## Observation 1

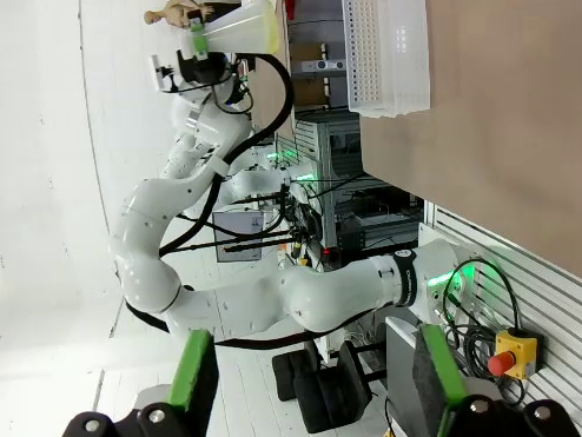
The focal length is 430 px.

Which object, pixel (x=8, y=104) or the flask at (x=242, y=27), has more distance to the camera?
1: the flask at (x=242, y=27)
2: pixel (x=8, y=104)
2: pixel (x=8, y=104)

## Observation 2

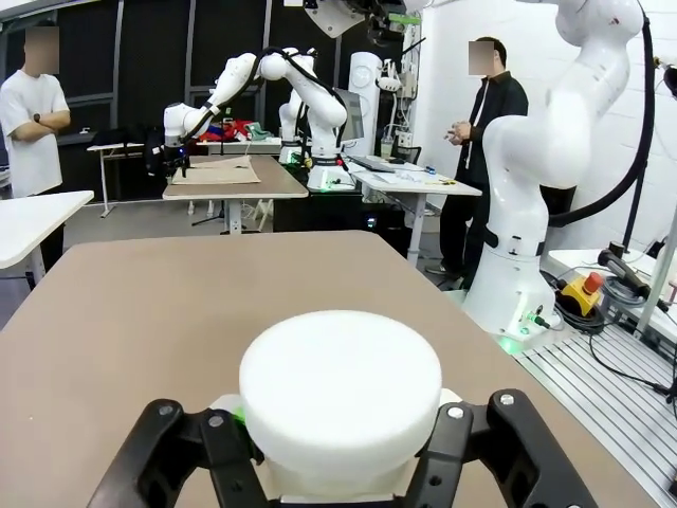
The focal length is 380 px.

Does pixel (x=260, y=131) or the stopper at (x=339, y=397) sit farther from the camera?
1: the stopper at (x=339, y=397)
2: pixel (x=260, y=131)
2: pixel (x=260, y=131)

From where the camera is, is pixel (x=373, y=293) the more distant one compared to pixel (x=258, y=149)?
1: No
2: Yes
1: No

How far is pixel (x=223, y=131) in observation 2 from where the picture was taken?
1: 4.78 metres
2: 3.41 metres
2: 3.41 metres

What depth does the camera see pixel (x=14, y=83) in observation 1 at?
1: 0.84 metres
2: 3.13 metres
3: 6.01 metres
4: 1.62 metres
2: 3.13 metres

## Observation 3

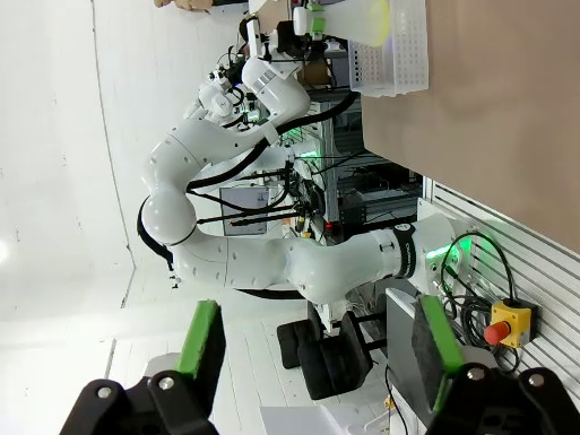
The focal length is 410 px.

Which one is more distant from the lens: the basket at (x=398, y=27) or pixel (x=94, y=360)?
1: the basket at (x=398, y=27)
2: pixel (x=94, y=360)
2: pixel (x=94, y=360)

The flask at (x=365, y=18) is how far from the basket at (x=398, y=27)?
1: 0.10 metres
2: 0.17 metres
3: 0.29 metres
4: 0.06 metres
1: 0.10 metres

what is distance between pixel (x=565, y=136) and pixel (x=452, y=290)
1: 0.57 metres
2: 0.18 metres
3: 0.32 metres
1: 0.57 metres

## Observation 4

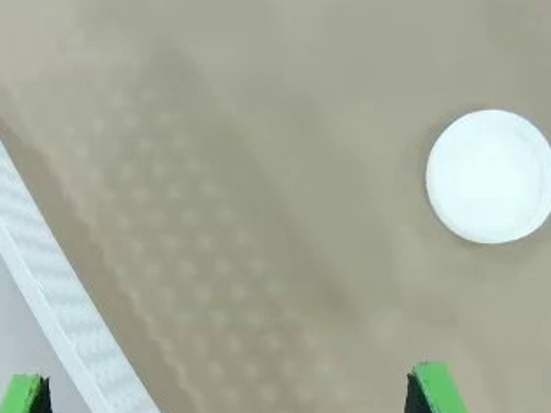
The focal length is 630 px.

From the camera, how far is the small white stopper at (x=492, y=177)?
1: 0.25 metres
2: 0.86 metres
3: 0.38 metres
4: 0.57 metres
1: 0.25 metres

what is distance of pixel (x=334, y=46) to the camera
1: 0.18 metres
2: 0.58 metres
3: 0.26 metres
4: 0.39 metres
3: 0.26 metres

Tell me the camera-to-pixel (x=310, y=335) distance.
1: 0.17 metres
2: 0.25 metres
2: 0.25 metres

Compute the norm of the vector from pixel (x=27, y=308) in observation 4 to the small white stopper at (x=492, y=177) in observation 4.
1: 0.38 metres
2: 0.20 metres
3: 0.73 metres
2: 0.20 metres

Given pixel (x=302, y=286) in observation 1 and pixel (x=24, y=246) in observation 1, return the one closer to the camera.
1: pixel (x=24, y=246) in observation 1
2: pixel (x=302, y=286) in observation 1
2: pixel (x=302, y=286) in observation 1

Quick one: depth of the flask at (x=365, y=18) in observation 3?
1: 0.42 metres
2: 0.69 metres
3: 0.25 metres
2: 0.69 metres

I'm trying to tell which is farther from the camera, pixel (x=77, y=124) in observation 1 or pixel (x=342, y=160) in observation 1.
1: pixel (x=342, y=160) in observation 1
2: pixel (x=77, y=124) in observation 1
2: pixel (x=77, y=124) in observation 1

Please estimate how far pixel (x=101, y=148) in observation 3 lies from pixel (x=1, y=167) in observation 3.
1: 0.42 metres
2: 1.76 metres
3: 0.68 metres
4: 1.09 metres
4: 1.09 metres

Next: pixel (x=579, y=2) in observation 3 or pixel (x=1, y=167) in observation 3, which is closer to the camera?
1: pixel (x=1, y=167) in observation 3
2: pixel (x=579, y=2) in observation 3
2: pixel (x=579, y=2) in observation 3

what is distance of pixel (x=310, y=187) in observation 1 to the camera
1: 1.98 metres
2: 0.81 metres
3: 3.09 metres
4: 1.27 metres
1: 1.98 metres

